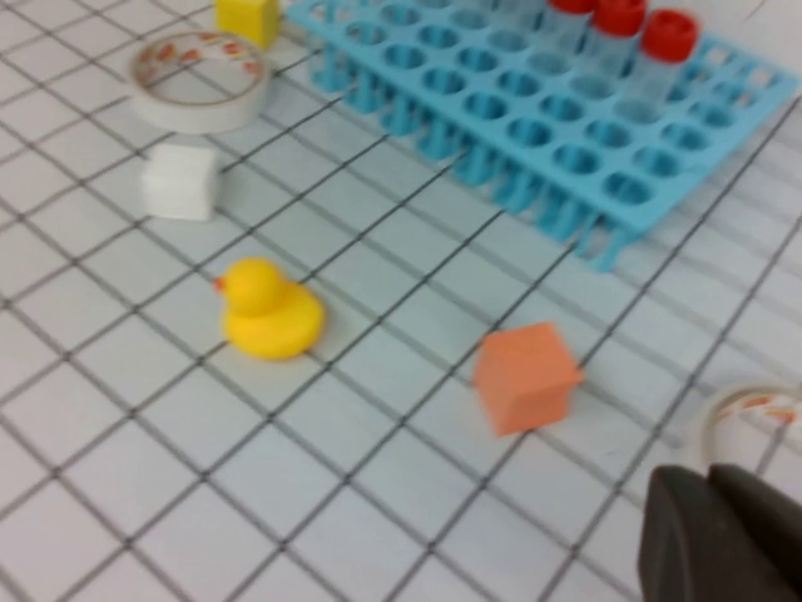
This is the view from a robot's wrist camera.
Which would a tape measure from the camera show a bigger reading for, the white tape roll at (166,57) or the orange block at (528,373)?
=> The white tape roll.
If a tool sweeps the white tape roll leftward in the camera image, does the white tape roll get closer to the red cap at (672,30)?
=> No.
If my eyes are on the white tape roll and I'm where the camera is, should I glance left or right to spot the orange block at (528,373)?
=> Right.
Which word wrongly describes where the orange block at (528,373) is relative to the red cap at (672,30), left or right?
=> Right.
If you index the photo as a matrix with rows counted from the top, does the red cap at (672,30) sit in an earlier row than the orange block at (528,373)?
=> Yes.
